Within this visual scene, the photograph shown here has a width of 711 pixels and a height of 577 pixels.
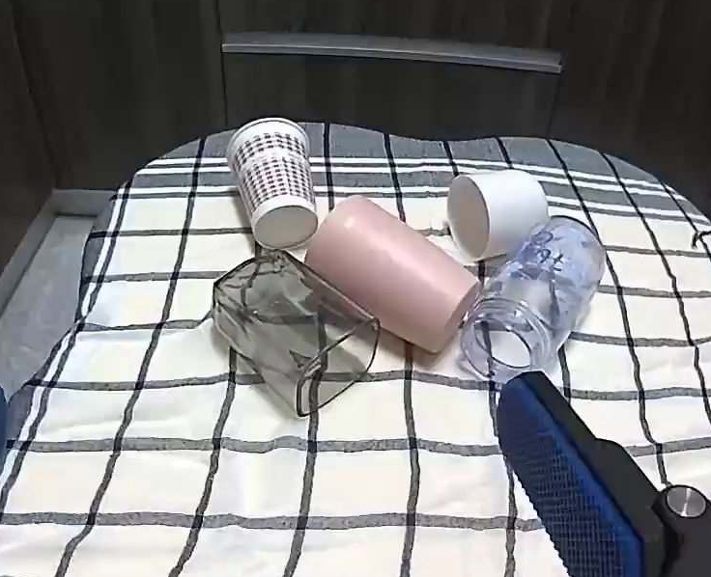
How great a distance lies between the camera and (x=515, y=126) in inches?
41.06

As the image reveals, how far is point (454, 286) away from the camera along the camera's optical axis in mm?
383

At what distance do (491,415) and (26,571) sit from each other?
297mm

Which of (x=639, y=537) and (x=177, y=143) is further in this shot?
(x=177, y=143)

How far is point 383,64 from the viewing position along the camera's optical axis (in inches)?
37.60

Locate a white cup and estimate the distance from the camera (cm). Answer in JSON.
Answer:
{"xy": [499, 211], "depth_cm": 43.9}

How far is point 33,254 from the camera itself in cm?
107.6

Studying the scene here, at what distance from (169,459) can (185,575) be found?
0.249 feet

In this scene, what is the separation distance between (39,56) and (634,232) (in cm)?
99.9

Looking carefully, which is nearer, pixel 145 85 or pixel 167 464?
pixel 167 464

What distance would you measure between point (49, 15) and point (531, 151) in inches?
32.70

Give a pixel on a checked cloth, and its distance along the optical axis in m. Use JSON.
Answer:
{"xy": [219, 566], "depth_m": 0.292}

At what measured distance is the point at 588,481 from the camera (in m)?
0.085

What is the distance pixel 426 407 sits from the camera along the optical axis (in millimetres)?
384

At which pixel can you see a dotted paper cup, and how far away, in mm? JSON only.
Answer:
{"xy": [271, 177], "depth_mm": 457}

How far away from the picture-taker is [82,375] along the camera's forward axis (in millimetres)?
368

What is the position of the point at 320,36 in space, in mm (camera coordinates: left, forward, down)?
(50, 920, -415)

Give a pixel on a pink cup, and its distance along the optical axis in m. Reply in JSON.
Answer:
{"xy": [389, 274], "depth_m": 0.391}

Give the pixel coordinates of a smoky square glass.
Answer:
(287, 331)

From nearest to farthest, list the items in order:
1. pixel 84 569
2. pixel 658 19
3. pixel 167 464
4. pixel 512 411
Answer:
pixel 512 411
pixel 84 569
pixel 167 464
pixel 658 19

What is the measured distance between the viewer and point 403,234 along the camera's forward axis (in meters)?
0.399

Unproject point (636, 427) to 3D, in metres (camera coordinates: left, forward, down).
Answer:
(-0.198, 0.376, 0.101)
